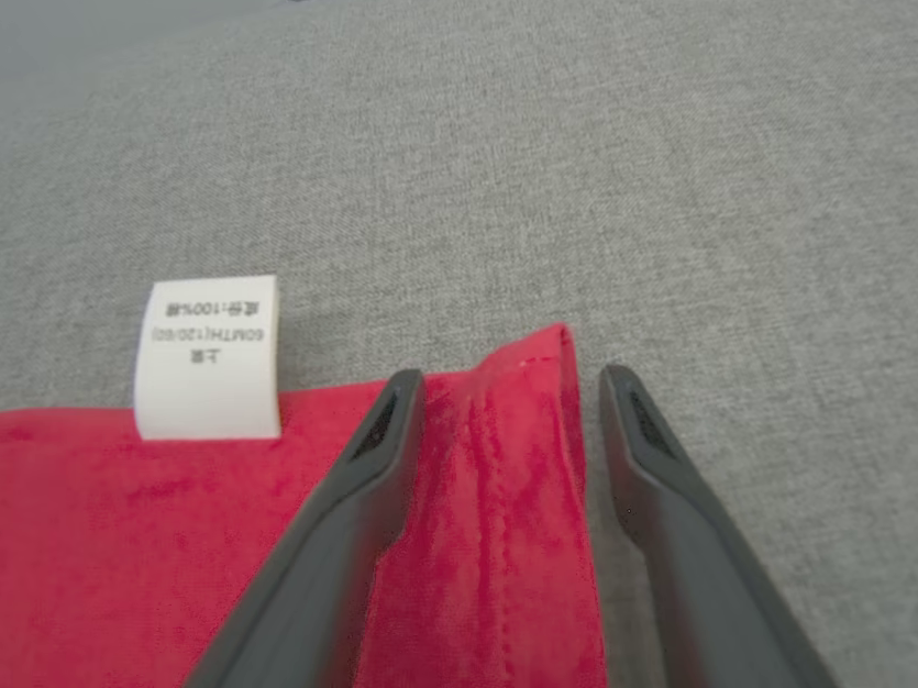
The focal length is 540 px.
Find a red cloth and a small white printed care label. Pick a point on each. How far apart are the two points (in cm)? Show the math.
Red cloth: pixel (34, 548), depth ≈ 10.4 cm
Small white printed care label: pixel (205, 365), depth ≈ 10.1 cm
Gap across the image ≈ 5.2 cm
Depth gap = 10.4 - 10.1 = 0.3 cm
Total distance = sqrt(gap across the image^2 + depth gap^2) = sqrt(5.2^2 + 0.3^2) = 5.2 cm
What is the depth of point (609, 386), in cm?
9.5
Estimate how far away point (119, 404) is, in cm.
11.9
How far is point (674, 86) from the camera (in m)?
0.147
